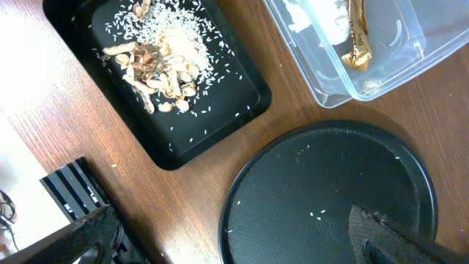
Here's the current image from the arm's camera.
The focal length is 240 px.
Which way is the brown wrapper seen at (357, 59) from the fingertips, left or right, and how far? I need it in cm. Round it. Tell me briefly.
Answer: Probably 18 cm to the right.
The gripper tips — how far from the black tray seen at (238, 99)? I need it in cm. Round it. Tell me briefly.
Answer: Something like 28 cm.
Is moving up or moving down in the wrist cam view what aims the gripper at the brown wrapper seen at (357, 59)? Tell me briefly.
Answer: Looks like up.
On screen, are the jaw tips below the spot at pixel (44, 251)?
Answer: No.
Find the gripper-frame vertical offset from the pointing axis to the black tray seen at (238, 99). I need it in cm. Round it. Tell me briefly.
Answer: It's 4 cm down.
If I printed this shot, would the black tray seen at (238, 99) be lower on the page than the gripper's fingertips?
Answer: No.
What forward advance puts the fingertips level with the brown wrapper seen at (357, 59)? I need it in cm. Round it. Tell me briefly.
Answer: Roughly 28 cm ahead of the tips.
